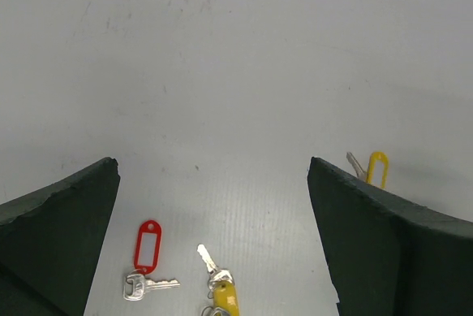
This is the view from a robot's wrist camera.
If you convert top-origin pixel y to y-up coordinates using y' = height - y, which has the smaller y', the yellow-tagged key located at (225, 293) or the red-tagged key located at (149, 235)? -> the yellow-tagged key
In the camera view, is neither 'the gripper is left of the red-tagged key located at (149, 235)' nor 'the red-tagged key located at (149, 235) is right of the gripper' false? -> no
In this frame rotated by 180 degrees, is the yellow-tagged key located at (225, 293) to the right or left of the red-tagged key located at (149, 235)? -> left
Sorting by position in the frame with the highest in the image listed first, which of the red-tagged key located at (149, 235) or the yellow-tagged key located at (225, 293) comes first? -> the red-tagged key
